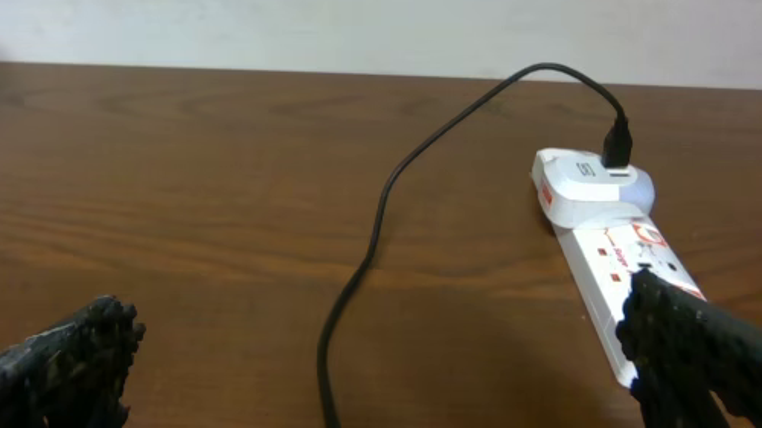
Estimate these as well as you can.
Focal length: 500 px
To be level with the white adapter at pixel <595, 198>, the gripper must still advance 0.209 m.
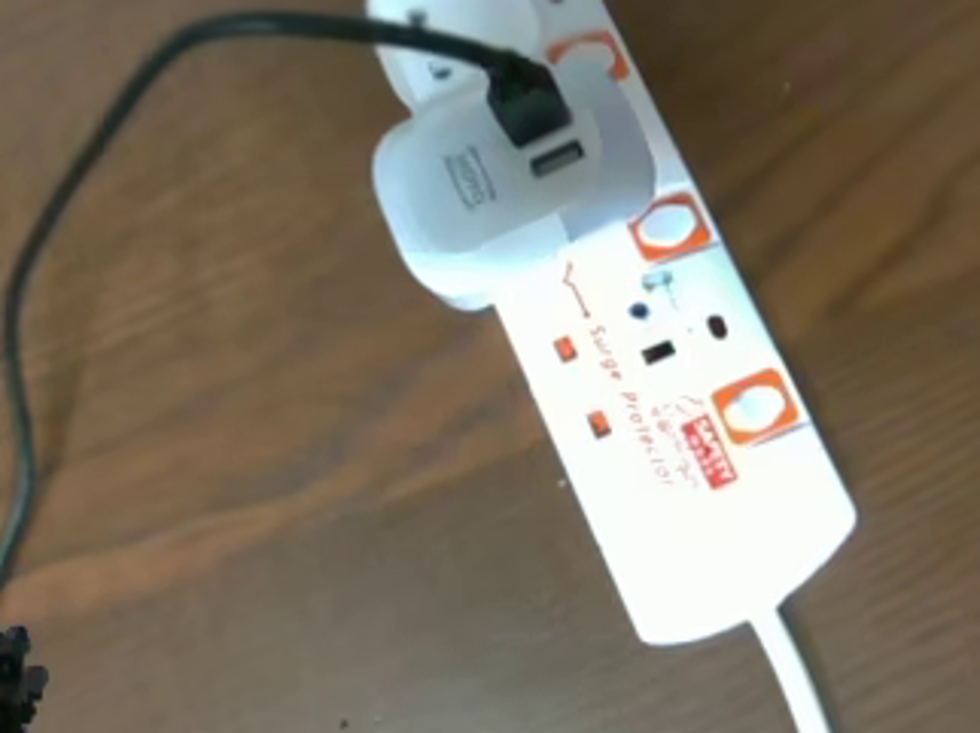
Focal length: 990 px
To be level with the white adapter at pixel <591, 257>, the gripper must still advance 0.183 m.
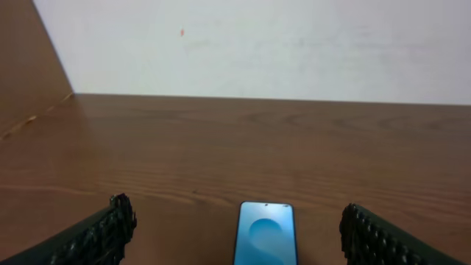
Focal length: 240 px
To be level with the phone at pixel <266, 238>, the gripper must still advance 0.143 m.
